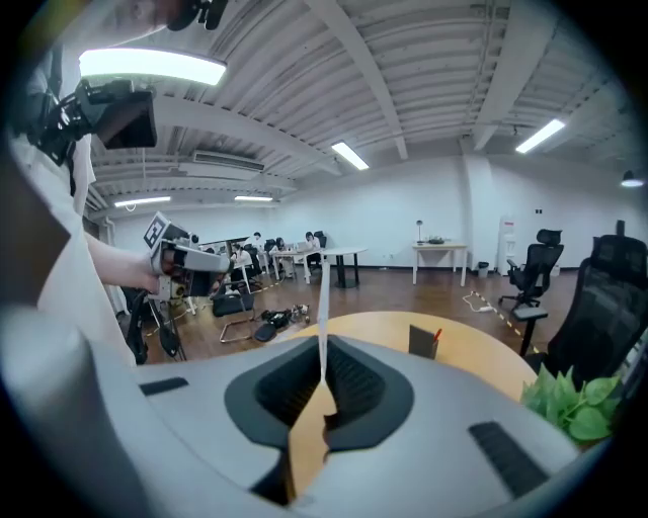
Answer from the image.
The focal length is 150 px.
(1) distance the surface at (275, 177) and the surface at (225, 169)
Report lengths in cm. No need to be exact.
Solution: 187 cm.
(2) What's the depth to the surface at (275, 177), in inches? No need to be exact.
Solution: 163 in.
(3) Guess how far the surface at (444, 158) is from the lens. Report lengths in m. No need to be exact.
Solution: 2.50 m.
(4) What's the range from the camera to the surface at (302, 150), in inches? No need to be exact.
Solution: 103 in.
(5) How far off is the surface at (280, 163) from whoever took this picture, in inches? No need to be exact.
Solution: 134 in.
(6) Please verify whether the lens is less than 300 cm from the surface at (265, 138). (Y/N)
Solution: Y.
